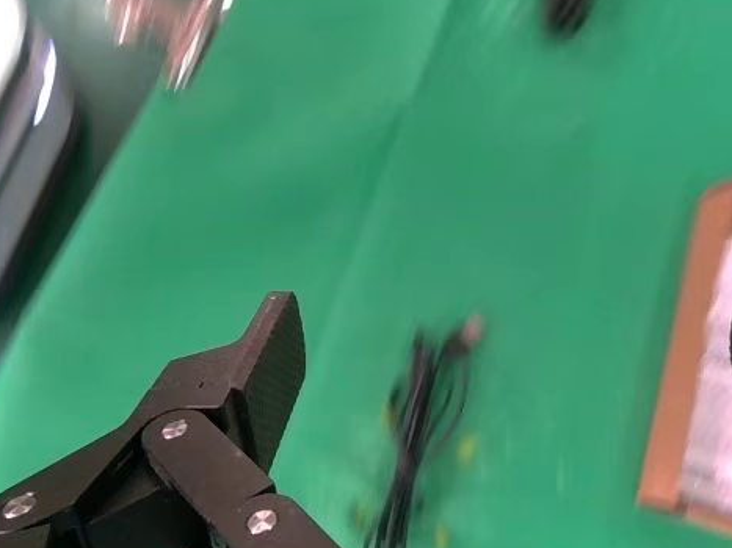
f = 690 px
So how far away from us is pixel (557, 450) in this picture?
47 cm

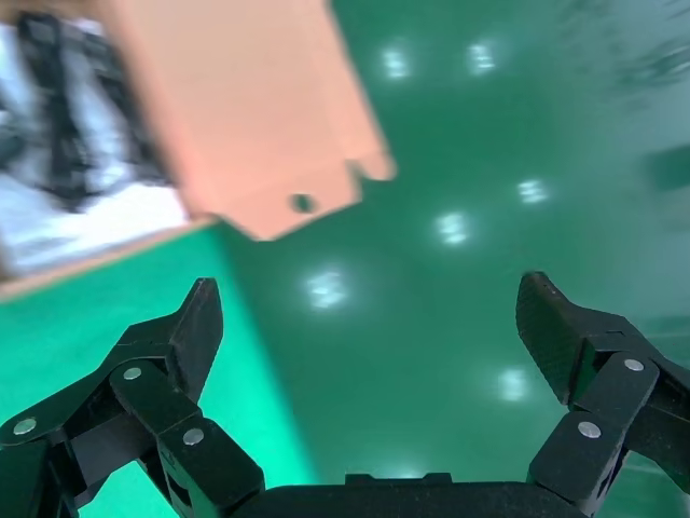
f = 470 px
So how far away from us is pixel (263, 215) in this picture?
44 cm

